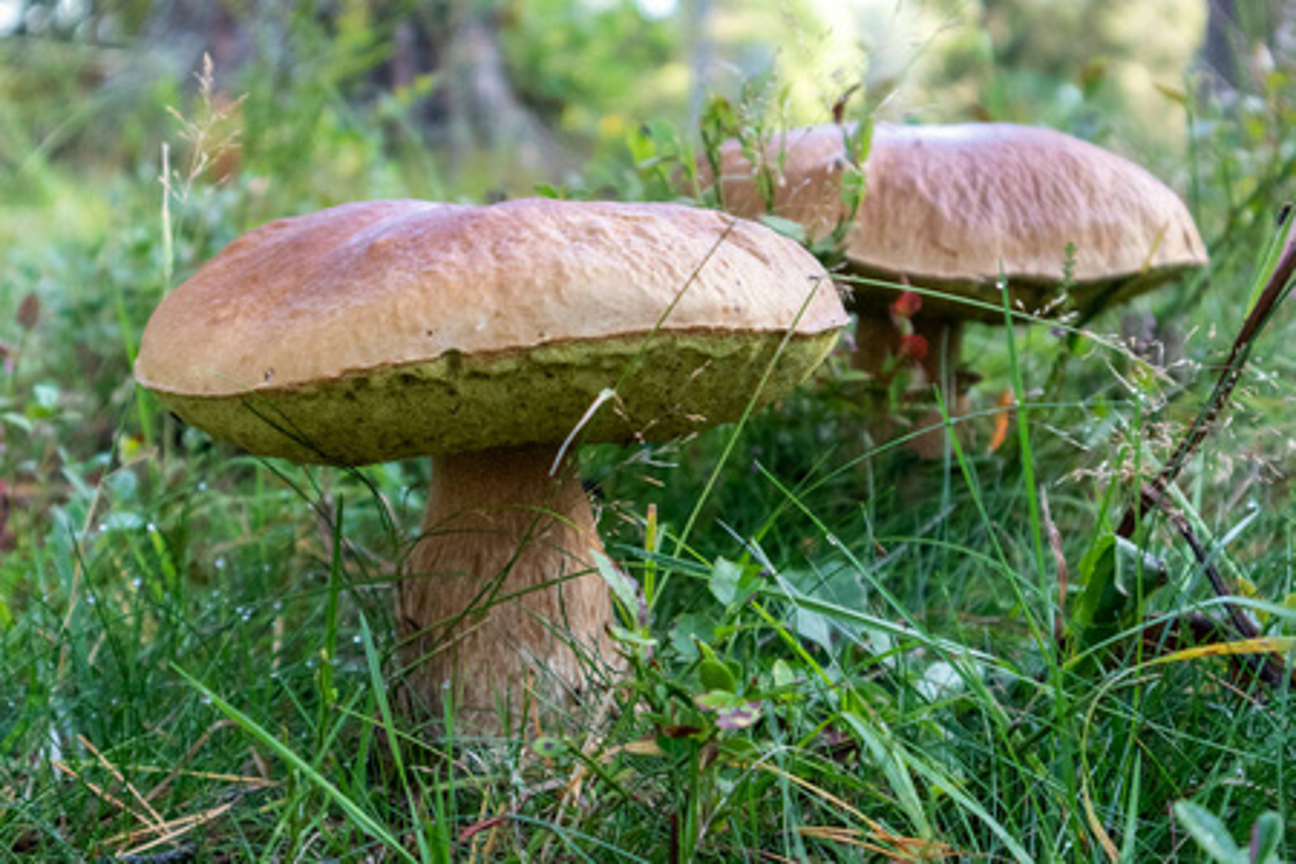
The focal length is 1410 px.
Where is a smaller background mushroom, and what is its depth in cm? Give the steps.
Location: (969, 228)
Endpoints: (721, 200), (1205, 252)
Span in the image = √((1205 - 721)² + (252 - 200)²) = 487 px
Physical span ≈ 15.0 cm
Depth = focal length · physical span / span in the image = 1410 · 15.0 / 487 = 43.4 cm
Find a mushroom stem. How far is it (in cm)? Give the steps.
Location: (502, 586)
Endpoints: (485, 732), (522, 447)
Span in the image = √((522 - 485)² + (732 - 447)²) = 287 px
Physical span ≈ 7.4 cm
Depth = focal length · physical span / span in the image = 1410 · 7.4 / 287 = 36.4 cm
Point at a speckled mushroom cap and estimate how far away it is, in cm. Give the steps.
Location: (482, 326)
Endpoints: (142, 349), (839, 303)
Span in the image = √((839 - 142)² + (349 - 303)²) = 699 px
Physical span ≈ 15.0 cm
Depth = focal length · physical span / span in the image = 1410 · 15.0 / 699 = 30.3 cm
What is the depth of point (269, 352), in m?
0.30
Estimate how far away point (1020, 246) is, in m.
0.43
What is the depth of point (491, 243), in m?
0.30
